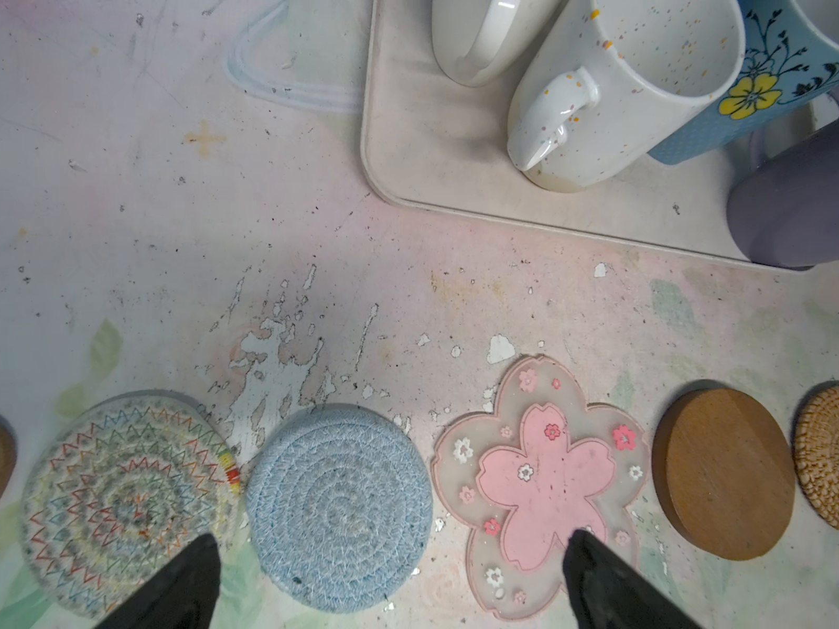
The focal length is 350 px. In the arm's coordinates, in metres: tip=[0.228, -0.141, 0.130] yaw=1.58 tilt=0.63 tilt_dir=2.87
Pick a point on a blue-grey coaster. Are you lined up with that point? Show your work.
Blue-grey coaster: at (339, 494)
Spot straight below the gripper: (348, 461)
Offset right in the image ≈ -0.005 m
Offset up in the image ≈ -0.017 m
Image right, in the arm's axes = (cos(yaw), sin(yaw)) = (cos(1.58), sin(1.58)) = (-0.009, 1.000)
Image up, in the arm's axes = (-sin(yaw), cos(yaw)) = (-1.000, -0.009)
Move = offset right × image right + offset up × image up = -0.005 × (-0.009, 1.000) + (-0.017) × (-1.000, -0.009) = (0.017, -0.005) m
New position = tip + move = (0.228, -0.141) + (0.017, -0.005) = (0.245, -0.146) m
Distance to move = √(0.017² + (-0.005)²) = 0.018 m
Lined up (within 0.02 m)? 0.018 < 0.02, so yes
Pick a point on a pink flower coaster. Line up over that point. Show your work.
Pink flower coaster: at (541, 468)
Spot straight below the gripper: (348, 461)
Offset right in the image ≈ 0.129 m
Offset up in the image ≈ -0.010 m
Image right, in the arm's axes = (cos(yaw), sin(yaw)) = (cos(1.58), sin(1.58)) = (-0.009, 1.000)
Image up, in the arm's axes = (-sin(yaw), cos(yaw)) = (-1.000, -0.009)
Move = offset right × image right + offset up × image up = 0.129 × (-0.009, 1.000) + (-0.010) × (-1.000, -0.009) = (0.009, 0.129) m
New position = tip + move = (0.228, -0.141) + (0.009, 0.129) = (0.237, -0.012) m
Distance to move = √(0.009² + 0.129²) = 0.129 m
Lined up to begin with (within 0.02 m)? 0.129 ≥ 0.02, so no
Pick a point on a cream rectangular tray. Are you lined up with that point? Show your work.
Cream rectangular tray: at (437, 162)
Spot straight below the gripper: (348, 461)
Offset right in the image ≈ 0.060 m
Offset up in the image ≈ 0.186 m
Image right, in the arm's axes = (cos(yaw), sin(yaw)) = (cos(1.58), sin(1.58)) = (-0.009, 1.000)
Image up, in the arm's axes = (-sin(yaw), cos(yaw)) = (-1.000, -0.009)
Move = offset right × image right + offset up × image up = 0.060 × (-0.009, 1.000) + 0.186 × (-1.000, -0.009) = (-0.187, 0.058) m
New position = tip + move = (0.228, -0.141) + (-0.187, 0.058) = (0.041, -0.083) m
Distance to move = √((-0.187)² + 0.058²) = 0.196 m
Lined up (within 0.02 m)? 0.196 ≥ 0.02, so no
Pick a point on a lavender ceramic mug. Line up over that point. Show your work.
Lavender ceramic mug: at (804, 188)
Spot straight below the gripper: (348, 461)
Offset right in the image ≈ 0.298 m
Offset up in the image ≈ 0.162 m
Image right, in the arm's axes = (cos(yaw), sin(yaw)) = (cos(1.58), sin(1.58)) = (-0.009, 1.000)
Image up, in the arm's axes = (-sin(yaw), cos(yaw)) = (-1.000, -0.009)
Move = offset right × image right + offset up × image up = 0.298 × (-0.009, 1.000) + 0.162 × (-1.000, -0.009) = (-0.165, 0.297) m
New position = tip + move = (0.228, -0.141) + (-0.165, 0.297) = (0.063, 0.156) m
Distance to move = √((-0.165)² + 0.297²) = 0.340 m
Lined up to begin with (within 0.02 m)? 0.340 ≥ 0.02, so no
